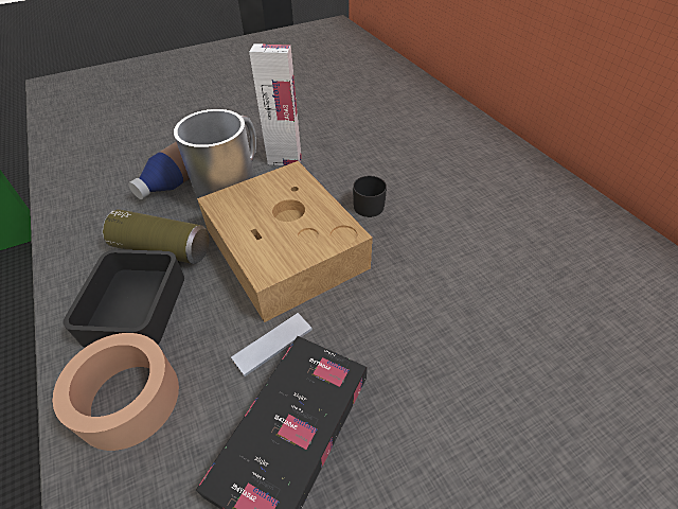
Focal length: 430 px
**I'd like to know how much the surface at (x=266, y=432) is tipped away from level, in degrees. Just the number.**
0

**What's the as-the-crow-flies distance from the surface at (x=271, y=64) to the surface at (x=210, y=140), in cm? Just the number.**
14.4

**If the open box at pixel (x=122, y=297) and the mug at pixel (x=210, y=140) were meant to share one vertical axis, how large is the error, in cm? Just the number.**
22.4

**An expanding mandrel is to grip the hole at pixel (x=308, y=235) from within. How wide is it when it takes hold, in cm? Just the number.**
2.6

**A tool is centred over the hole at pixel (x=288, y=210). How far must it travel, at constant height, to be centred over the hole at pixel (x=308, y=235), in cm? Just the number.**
5.4

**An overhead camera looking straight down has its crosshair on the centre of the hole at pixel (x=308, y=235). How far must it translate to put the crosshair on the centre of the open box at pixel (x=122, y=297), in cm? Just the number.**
22.8

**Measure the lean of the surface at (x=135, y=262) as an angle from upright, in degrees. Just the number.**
0

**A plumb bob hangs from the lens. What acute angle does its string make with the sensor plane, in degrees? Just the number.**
48

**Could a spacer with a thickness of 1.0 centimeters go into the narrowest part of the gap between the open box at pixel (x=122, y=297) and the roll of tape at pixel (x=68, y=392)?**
no

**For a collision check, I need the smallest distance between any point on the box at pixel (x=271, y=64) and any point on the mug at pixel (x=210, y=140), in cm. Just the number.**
1.3

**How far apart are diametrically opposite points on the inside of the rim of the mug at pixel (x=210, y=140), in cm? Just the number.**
8.6

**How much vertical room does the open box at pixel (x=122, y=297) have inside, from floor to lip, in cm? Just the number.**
3.4

